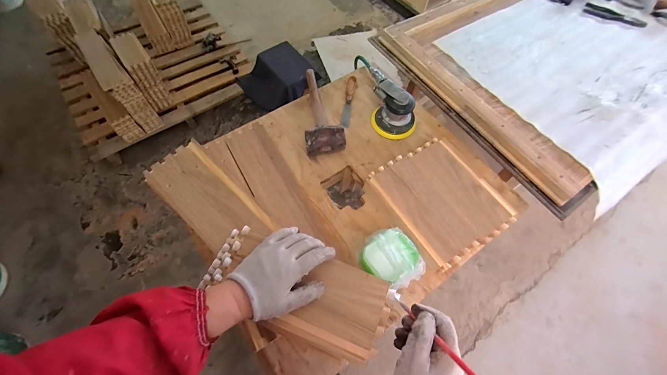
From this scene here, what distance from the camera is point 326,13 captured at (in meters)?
2.064

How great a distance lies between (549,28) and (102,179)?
192.4 cm

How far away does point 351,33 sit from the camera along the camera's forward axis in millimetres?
1986

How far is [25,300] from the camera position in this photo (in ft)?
3.745

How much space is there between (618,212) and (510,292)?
2.358 ft

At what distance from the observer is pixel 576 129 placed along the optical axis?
26.90 inches

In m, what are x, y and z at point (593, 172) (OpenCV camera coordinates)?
(0.594, -0.035, 0.646)

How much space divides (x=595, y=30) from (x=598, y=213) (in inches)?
23.06

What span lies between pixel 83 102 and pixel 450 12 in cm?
173.6

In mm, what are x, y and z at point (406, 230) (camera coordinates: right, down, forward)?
(152, 89, 586)

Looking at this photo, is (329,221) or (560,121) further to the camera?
(560,121)

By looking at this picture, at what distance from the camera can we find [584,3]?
3.023 feet

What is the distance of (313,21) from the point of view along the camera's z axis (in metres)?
2.025

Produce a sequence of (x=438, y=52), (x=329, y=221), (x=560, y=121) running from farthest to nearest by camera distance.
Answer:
(x=438, y=52) > (x=560, y=121) > (x=329, y=221)

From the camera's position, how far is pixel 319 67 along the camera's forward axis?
1.865m

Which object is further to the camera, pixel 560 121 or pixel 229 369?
pixel 229 369

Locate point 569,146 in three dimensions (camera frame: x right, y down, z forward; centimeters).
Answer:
(55.7, -9.6, 66.5)

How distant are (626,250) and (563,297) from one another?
1.389 feet

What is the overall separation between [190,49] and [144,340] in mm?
1861

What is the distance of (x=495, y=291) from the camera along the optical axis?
1.289 metres

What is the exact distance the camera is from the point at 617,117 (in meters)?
0.702

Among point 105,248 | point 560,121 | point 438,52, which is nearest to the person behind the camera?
point 560,121

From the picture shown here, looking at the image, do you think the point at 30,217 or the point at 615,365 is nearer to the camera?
the point at 615,365
